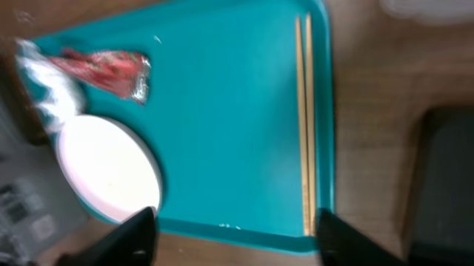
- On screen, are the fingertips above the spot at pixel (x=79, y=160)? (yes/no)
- No.
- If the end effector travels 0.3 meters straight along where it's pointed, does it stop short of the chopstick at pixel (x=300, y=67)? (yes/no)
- no
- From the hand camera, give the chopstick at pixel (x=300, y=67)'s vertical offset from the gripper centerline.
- Should be 0.033 meters up.
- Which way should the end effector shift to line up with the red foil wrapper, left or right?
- It's left for the red foil wrapper.
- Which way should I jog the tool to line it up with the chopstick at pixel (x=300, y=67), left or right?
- Should be right.
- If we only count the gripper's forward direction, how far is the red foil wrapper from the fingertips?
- Close to 0.222 meters.
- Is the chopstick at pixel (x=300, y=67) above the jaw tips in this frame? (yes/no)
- Yes.
